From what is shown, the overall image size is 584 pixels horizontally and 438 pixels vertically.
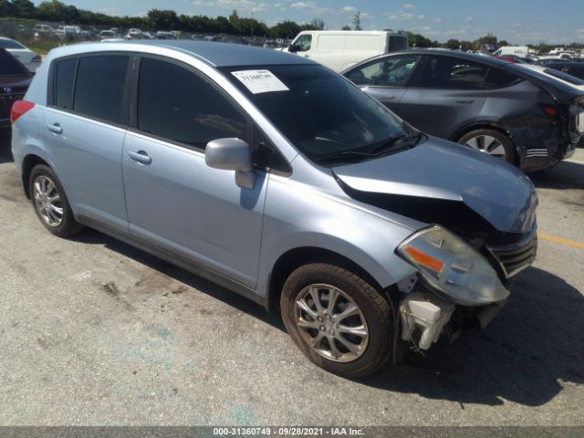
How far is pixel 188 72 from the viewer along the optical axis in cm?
312

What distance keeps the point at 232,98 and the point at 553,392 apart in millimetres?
2521

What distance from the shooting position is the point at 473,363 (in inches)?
112

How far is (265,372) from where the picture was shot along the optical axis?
2.73 metres

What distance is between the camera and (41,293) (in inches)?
137

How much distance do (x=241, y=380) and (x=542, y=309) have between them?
2.27m

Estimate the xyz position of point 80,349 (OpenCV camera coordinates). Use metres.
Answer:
(-1.30, 0.80, 2.88)

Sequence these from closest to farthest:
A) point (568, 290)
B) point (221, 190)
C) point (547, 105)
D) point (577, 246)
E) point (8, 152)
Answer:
point (221, 190) < point (568, 290) < point (577, 246) < point (547, 105) < point (8, 152)

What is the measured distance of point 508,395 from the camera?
8.51ft

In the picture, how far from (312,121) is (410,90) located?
4.39 metres

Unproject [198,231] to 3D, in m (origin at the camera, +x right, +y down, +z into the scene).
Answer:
(-0.61, 0.08, 3.07)

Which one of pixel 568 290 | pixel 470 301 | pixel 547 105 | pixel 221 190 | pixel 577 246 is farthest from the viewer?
pixel 547 105

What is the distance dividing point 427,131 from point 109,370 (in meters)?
5.46

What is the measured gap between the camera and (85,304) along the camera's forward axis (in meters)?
3.36

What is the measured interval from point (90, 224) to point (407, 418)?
2.94 m

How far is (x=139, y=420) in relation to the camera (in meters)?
2.37

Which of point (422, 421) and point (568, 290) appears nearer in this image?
point (422, 421)

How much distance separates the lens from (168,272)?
151 inches

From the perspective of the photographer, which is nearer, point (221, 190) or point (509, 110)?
point (221, 190)

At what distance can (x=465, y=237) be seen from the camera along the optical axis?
2422mm

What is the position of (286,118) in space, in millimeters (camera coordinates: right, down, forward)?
(-31, -619, 2869)

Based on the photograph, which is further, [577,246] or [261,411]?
[577,246]

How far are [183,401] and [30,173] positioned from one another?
3.07m
